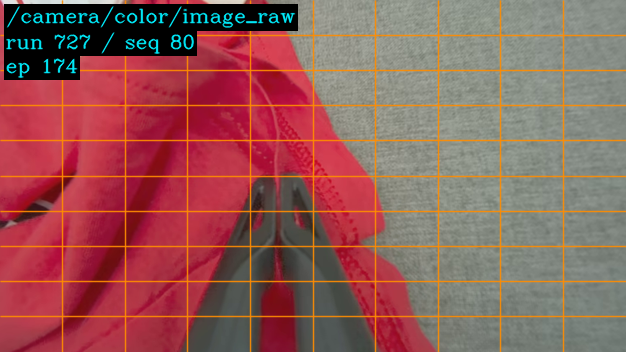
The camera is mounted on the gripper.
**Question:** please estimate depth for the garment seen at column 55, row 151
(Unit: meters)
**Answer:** 0.114

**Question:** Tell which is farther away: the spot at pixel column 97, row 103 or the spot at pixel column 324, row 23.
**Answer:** spot at pixel column 324, row 23

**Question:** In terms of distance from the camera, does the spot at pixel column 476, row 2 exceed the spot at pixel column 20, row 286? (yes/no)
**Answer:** yes

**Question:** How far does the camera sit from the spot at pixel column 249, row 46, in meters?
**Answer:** 0.145

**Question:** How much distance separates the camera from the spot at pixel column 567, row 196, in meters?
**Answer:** 0.116

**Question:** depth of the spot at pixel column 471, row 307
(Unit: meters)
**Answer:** 0.111

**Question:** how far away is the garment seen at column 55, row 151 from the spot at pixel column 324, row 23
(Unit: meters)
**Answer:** 0.120

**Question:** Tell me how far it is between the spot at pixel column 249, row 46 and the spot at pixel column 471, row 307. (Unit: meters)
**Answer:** 0.122

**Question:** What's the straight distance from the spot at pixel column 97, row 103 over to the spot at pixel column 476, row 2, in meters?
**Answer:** 0.145

